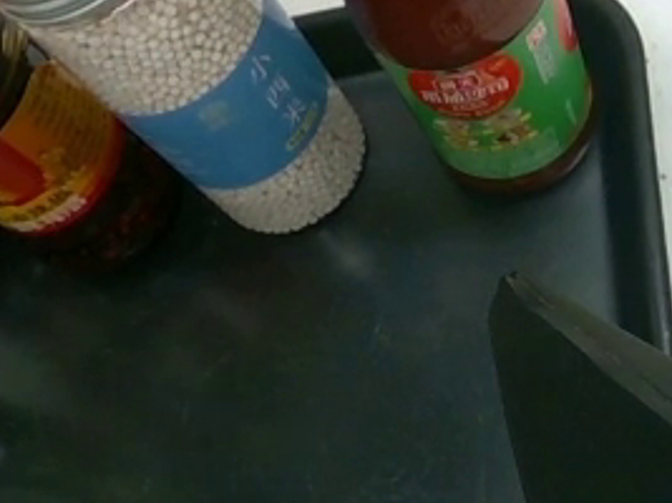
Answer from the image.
- Please tell me the depth of the spot at pixel <222, 368> as seen from the camera. Tell me briefly.
- The spot at pixel <222, 368> is at a depth of 33.7cm.
- How far are the spot at pixel <497, 448> and the spot at pixel <270, 494> from each other? Use a full sentence.
- The 3D distance between the spot at pixel <497, 448> and the spot at pixel <270, 494> comes to 7.2cm.
- How far away does the spot at pixel <426, 499> sit from the point where this was shot? Use a full sentence.
- From the lens, the spot at pixel <426, 499> is about 29.8cm away.
- Tell me how far into the scene the spot at pixel <434, 360> sits, measured from the camera. Use a full sentence.
- The distance from the camera to the spot at pixel <434, 360> is 31.3cm.
- What is the distance between the camera and the spot at pixel <625, 187>? Tell me briefly.
- The spot at pixel <625, 187> sits 30.0cm from the camera.
- Estimate depth: the spot at pixel <391, 285>. Tell me briefly.
- The camera depth at the spot at pixel <391, 285> is 32.7cm.
- Checking: how far is the spot at pixel <497, 448> from my camera right now? Tell me briefly.
- The depth of the spot at pixel <497, 448> is 29.6cm.
